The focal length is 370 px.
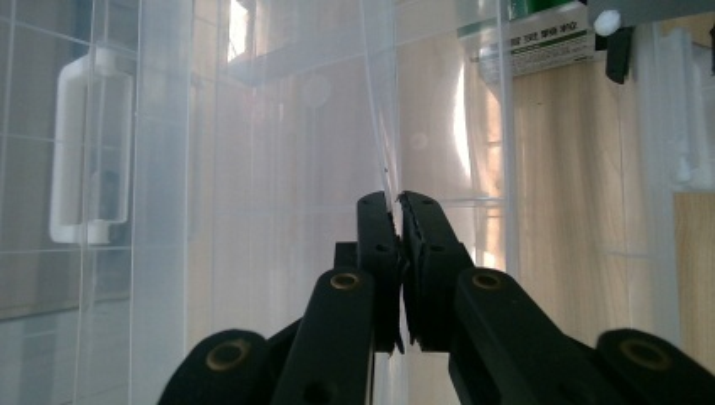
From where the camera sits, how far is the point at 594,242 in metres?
0.236

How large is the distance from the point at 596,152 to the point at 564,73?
0.194 ft

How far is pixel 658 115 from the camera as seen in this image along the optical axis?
0.146m

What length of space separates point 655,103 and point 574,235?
0.116m

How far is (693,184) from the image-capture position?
0.464ft

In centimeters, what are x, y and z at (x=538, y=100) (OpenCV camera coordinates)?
(12.9, -7.1, 25.7)

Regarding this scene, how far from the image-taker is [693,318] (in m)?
0.209

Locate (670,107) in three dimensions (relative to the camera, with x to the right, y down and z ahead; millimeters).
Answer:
(125, -37, 144)

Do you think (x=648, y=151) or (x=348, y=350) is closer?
(x=348, y=350)

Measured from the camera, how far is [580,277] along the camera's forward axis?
23.8 centimetres

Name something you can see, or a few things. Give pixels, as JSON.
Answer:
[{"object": "thin transparent wall", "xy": [383, 127]}, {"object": "handle", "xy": [90, 147]}]

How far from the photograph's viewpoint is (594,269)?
0.235m

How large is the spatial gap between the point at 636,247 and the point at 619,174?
0.151 feet

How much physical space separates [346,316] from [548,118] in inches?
9.67

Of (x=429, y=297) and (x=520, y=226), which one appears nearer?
(x=429, y=297)

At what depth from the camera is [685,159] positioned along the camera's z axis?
14.0 cm

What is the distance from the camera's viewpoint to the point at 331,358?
0.055m

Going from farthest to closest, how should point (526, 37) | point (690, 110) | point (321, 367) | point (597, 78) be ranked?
1. point (597, 78)
2. point (526, 37)
3. point (690, 110)
4. point (321, 367)
